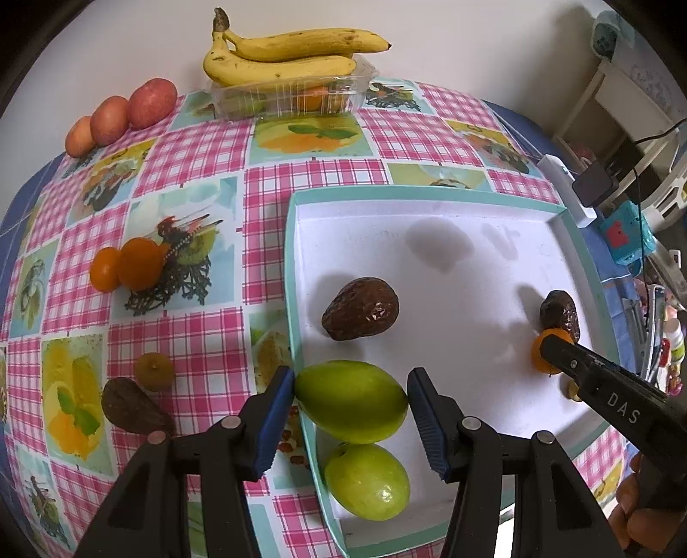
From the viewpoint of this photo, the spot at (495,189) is 22.5 cm away.
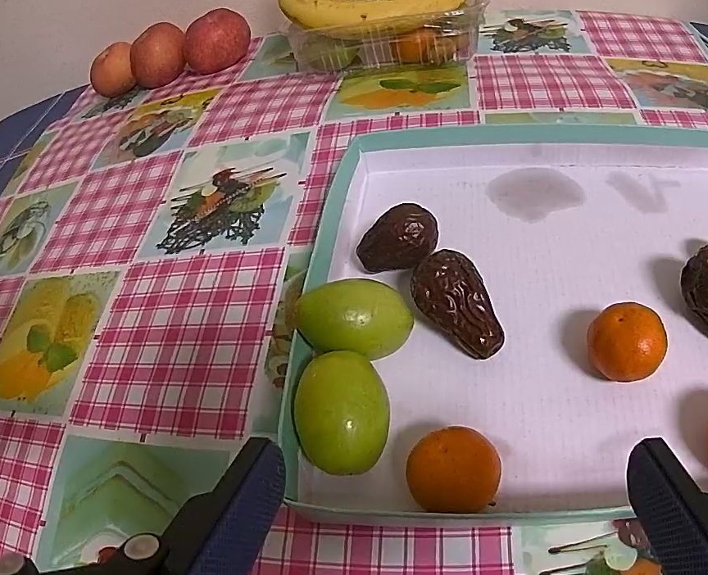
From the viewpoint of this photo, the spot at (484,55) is 42.8 cm away.
